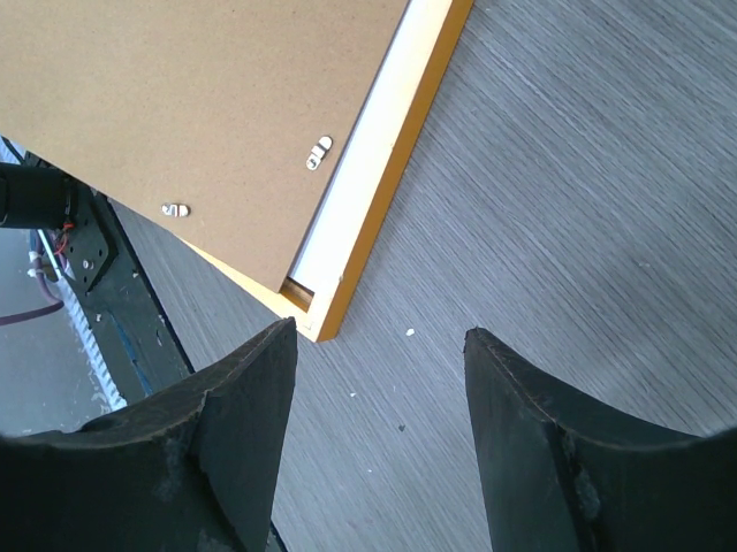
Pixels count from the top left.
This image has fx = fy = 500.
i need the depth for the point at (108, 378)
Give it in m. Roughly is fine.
0.50 meters.

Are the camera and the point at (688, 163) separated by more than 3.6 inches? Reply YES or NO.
YES.

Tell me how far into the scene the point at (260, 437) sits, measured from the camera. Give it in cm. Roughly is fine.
11 centimeters.

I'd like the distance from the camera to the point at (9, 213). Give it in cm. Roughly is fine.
46 centimeters.

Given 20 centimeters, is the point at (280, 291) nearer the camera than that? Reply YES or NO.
NO.

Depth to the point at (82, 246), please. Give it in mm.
504 millimeters.

